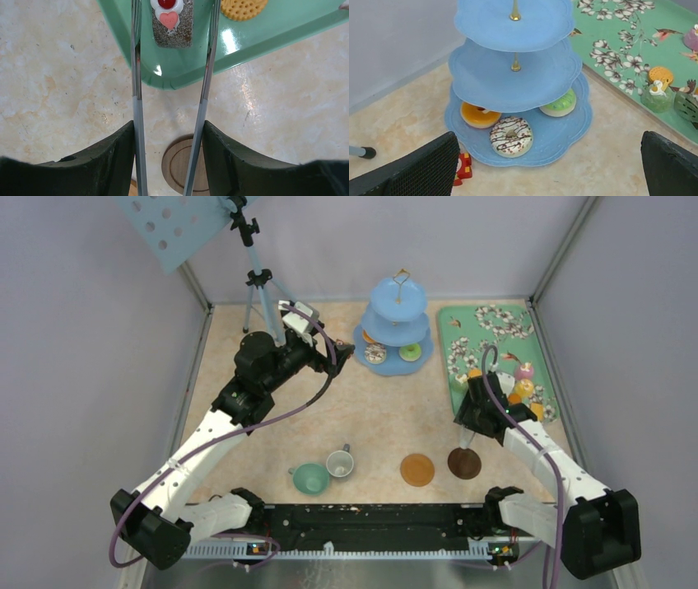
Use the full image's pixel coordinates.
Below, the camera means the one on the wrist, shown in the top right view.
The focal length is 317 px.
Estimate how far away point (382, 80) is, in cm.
61.5
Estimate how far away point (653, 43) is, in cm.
68.7
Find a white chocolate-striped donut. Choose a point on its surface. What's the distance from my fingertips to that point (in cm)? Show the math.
Where the fingertips would meet: at (549, 139), depth ~ 14.9 cm
White chocolate-striped donut: at (511, 135), depth ~ 50.6 cm
Ahead = object depth - fingertip depth = 50.6 - 14.9 = 35.7 cm
Right of the fingertips ~ -6.1 cm
Down from the fingertips ~ 4.0 cm
Distance = sqrt(ahead**2 + right**2 + down**2) = sqrt(35.7**2 + (-6.1)**2 + 4.0**2) = 36.4 cm
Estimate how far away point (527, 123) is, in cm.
51.9
